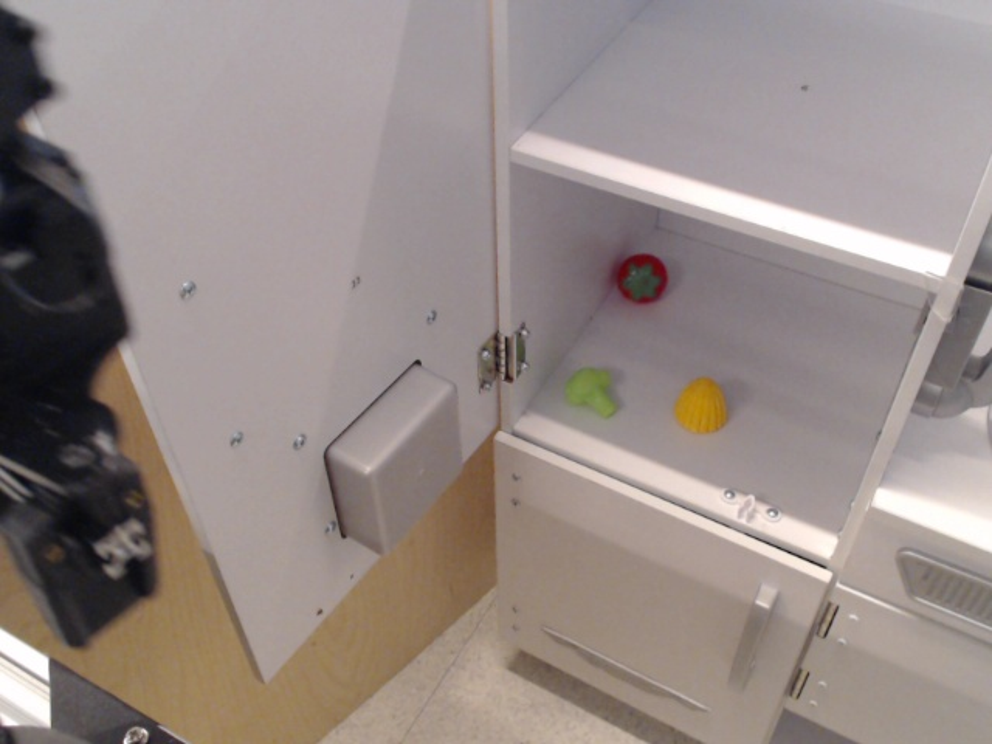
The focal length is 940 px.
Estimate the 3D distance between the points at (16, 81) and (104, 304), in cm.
5.2
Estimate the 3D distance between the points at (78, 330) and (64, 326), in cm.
0.4
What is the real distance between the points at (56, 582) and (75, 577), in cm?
0.4
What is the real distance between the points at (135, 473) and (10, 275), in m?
0.050
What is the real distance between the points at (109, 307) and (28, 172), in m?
0.037
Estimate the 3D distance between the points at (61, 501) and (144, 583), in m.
0.048
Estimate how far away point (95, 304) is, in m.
0.215
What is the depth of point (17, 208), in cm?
19.1
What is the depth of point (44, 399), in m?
0.204
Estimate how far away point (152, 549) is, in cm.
22.6
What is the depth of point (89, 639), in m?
0.226
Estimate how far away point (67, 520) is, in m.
0.200
